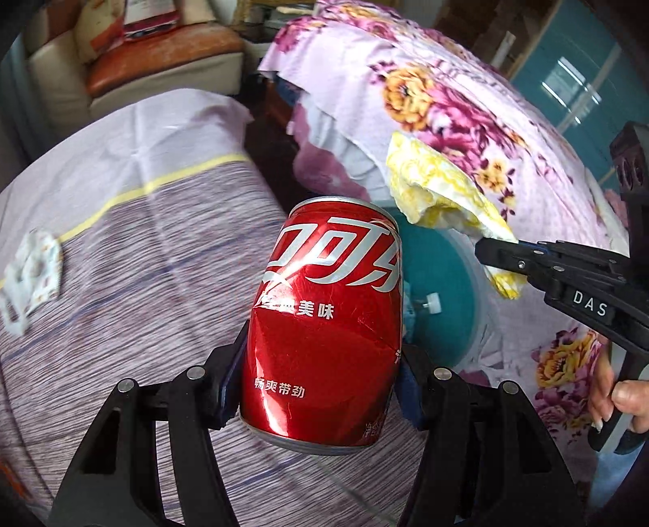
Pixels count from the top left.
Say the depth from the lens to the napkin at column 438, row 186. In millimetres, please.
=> 131 millimetres.
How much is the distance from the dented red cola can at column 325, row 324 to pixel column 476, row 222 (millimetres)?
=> 119 millimetres.
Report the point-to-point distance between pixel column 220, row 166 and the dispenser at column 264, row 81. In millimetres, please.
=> I don't see the dispenser anywhere in the frame.
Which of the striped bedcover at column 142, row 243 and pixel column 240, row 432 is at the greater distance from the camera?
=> The striped bedcover at column 142, row 243.
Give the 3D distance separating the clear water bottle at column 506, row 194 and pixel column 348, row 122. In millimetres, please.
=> I can't tell, because I don't see any clear water bottle.
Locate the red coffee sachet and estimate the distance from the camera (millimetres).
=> There isn't a red coffee sachet in this view.
